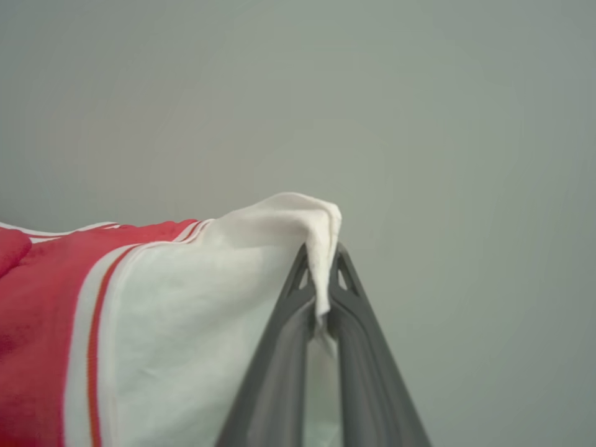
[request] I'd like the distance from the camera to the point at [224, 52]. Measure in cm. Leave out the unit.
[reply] 24
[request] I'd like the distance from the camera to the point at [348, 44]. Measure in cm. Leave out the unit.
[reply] 24
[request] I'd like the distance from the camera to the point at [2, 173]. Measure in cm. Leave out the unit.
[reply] 27
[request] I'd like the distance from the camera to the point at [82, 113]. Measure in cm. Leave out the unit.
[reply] 25
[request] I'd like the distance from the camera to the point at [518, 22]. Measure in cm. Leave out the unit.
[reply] 24
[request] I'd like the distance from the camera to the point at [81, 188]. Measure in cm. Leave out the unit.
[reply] 27
